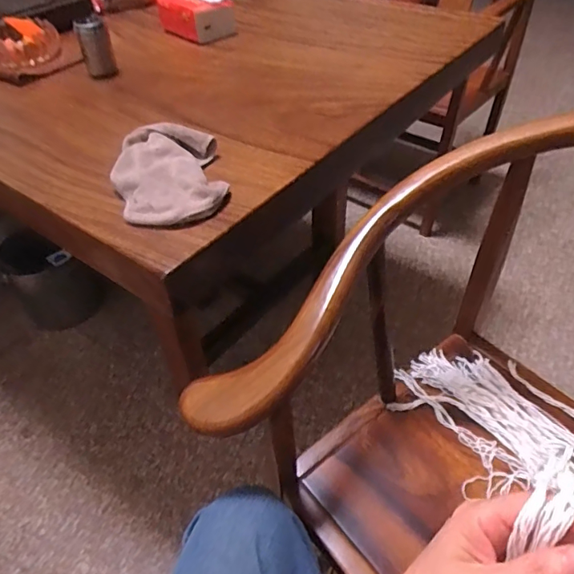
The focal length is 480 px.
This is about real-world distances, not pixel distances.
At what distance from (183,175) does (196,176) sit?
0.017m

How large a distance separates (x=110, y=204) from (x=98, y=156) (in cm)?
10.5

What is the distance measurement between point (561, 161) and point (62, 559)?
2342 millimetres

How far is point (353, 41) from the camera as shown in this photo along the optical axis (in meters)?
0.912

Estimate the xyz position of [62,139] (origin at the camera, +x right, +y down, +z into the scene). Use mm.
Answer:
(-300, -196, 646)

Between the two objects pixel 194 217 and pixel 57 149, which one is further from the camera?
pixel 57 149

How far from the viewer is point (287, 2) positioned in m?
1.134

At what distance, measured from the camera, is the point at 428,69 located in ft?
2.718

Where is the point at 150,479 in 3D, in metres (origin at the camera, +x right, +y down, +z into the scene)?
(-0.331, 0.467, 1.176)

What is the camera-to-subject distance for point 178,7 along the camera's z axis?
2.964 feet

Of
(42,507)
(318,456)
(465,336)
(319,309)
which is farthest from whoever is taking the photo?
(42,507)

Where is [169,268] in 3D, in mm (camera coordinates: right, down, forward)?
(-116, -19, 481)

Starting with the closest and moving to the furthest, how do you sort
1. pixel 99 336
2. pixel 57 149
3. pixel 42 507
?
pixel 57 149 → pixel 42 507 → pixel 99 336

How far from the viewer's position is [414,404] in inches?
28.89

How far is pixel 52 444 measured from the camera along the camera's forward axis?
1.301 metres

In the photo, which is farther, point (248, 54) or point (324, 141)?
point (248, 54)

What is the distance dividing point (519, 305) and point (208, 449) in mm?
1009

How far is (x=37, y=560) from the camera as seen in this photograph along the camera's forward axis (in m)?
1.070

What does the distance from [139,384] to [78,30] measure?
94.0 centimetres

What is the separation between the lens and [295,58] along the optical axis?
0.858m

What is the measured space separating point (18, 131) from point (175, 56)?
345mm

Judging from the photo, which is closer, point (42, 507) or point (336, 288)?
point (336, 288)

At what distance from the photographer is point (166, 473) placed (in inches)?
46.55
